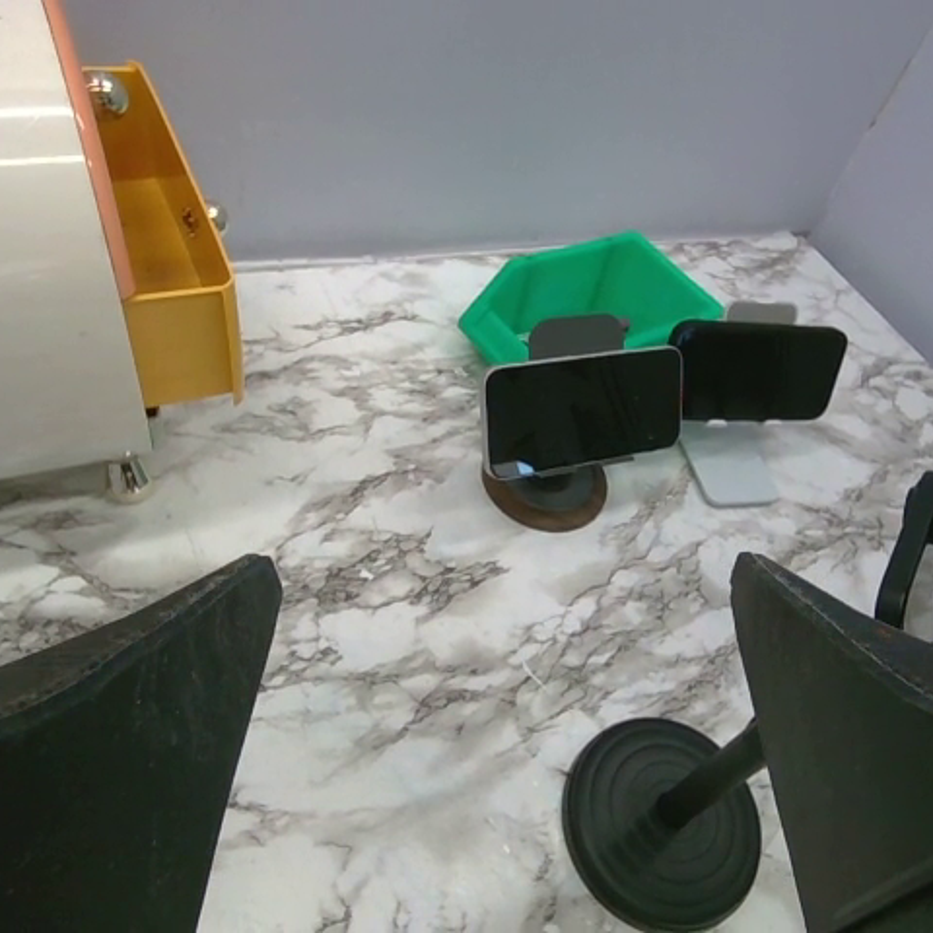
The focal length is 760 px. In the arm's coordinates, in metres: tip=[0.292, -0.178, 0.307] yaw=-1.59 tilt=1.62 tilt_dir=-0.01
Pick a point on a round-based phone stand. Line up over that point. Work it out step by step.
Round-based phone stand: at (659, 811)
Going straight down, the gripper lands at: (370, 924)
Error right in the image ~ 0.146 m
Error up in the image ~ 0.060 m
Image right, in the arm's axes = (cos(yaw), sin(yaw)) = (cos(-1.59), sin(-1.59)) = (-0.019, -1.000)
Image up, in the arm's axes = (-sin(yaw), cos(yaw)) = (1.000, -0.019)
Move = error right * image right + error up * image up = 0.146 * (-0.019, -1.000) + 0.060 * (1.000, -0.019) = (0.057, -0.147) m
Target = tip + move = (0.292, -0.178) + (0.057, -0.147) = (0.349, -0.325) m
Distance to move = sqrt(0.057**2 + (-0.147)**2) = 0.158 m
Lined up to begin with (within 0.02 m)? 0.158 >= 0.02, so no
